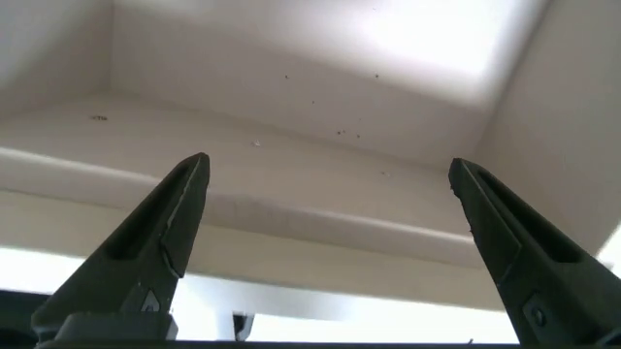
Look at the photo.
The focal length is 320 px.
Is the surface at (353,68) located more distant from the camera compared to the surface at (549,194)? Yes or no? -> Yes.
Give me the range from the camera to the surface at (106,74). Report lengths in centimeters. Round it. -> 24
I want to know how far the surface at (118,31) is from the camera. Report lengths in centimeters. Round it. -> 24
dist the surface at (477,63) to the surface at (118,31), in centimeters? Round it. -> 29
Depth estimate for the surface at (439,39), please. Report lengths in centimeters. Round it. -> 26
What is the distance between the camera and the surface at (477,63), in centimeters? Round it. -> 27
